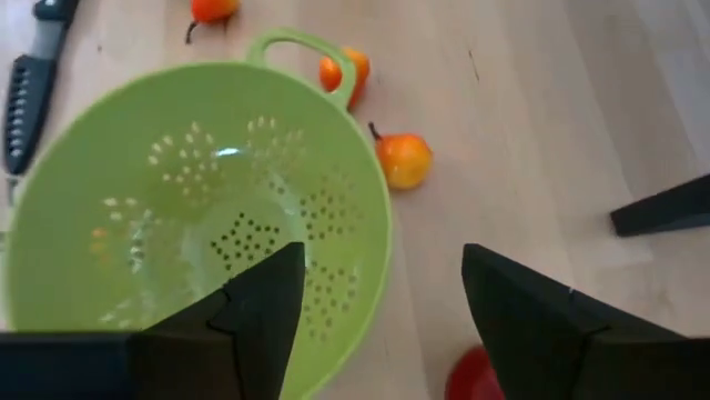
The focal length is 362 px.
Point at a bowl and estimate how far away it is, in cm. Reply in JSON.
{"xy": [200, 222], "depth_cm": 20.2}
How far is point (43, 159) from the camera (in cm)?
14.6
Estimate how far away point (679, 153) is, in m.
0.222
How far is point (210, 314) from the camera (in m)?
0.064
